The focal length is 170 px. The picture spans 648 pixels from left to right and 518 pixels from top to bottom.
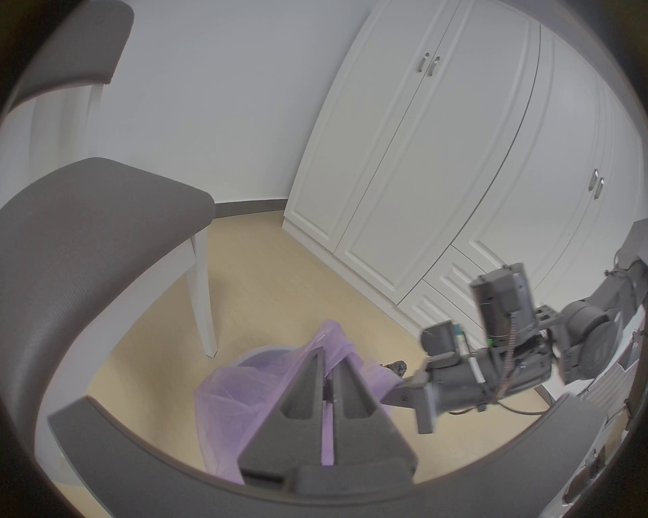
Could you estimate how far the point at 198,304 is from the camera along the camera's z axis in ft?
0.86

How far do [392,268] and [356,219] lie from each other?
0.27 metres

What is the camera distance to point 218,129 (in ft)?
1.92

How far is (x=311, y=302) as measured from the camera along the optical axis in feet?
2.32

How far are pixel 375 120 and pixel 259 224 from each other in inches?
32.39

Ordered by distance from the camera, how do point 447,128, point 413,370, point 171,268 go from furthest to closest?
1. point 413,370
2. point 447,128
3. point 171,268

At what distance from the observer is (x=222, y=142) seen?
2.108 feet

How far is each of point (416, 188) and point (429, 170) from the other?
8.4cm

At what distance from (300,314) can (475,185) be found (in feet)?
2.61

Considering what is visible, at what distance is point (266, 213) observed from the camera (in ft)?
3.80

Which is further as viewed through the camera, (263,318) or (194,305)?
(263,318)

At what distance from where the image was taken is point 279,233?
1016mm

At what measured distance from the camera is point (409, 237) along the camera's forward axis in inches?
25.92

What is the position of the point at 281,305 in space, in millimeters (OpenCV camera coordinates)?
(-156, 171, 639)

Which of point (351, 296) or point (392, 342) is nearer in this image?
point (392, 342)

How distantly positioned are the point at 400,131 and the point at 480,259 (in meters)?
0.58

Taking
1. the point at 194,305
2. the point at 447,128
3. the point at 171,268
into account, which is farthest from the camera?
the point at 447,128

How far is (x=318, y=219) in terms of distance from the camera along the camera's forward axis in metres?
0.89

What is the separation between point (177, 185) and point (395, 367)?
0.62 metres

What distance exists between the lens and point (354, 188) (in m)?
0.73

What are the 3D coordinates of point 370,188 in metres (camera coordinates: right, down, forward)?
(0.201, -0.302, 0.694)

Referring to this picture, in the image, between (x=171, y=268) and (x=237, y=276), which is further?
(x=237, y=276)

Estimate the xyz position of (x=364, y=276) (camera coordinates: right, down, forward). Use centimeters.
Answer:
(19.9, 8.1, 82.6)
